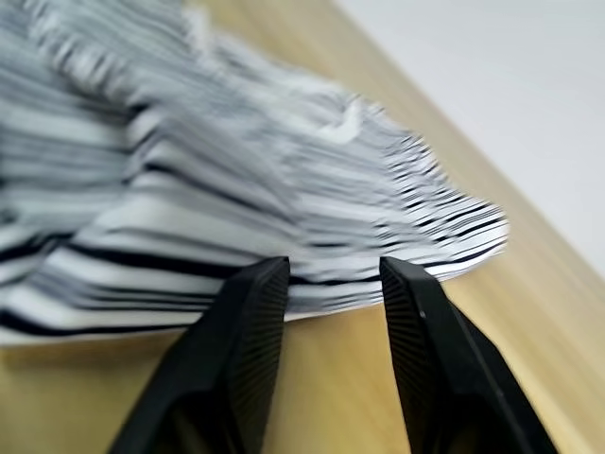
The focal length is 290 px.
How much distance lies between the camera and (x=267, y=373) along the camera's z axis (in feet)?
0.242

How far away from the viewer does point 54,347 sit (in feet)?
0.293

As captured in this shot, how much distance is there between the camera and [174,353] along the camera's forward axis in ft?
0.191

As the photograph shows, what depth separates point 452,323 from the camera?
62 mm

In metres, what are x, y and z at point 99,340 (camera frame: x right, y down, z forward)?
(-0.067, 0.032, 0.094)

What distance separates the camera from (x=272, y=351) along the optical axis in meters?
0.078

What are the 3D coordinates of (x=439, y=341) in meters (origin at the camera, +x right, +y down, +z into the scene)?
(0.027, 0.020, 0.059)

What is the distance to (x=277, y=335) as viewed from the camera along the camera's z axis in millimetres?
81

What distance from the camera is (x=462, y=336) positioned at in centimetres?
6.0

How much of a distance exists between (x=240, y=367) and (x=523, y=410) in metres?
0.052

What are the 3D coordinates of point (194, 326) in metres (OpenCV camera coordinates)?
(-0.024, 0.018, 0.062)

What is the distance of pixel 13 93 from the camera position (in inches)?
4.47

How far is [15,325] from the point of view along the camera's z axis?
0.270 feet
